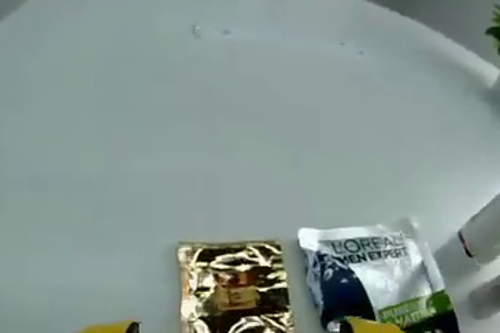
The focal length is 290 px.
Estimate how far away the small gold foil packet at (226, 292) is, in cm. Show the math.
Real span ≈ 6.2 cm
Edge pixels: (181, 295), (287, 290)
Span in the image = √((287 - 181)² + (295 - 290)²) = 106 px
Depth = focal length × real span / span in the image = 290 × 6.2 / 106 = 17.0 cm
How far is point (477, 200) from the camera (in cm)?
24.7
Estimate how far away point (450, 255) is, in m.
0.178
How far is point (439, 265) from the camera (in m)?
0.190
